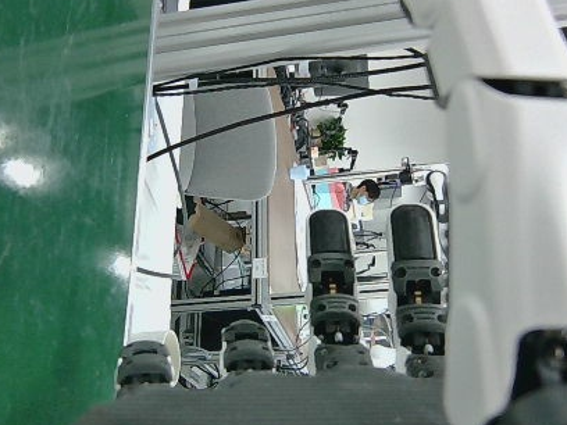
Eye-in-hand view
The camera is separated from pixel (367, 389) by 5 inches.
Seen from the camera, pixel (434, 50) lies at a depth of 4 inches.
The camera is separated from pixel (70, 290) by 10 inches.
Ranking pixel (564, 310) and pixel (100, 236) by depth, the farther comes out as pixel (100, 236).
Looking through the camera, pixel (234, 356) is about 8 inches away.
Pixel (513, 406) appears at a camera distance of 3 inches.
The estimated distance from pixel (70, 290) to pixel (367, 389) is 7 inches.
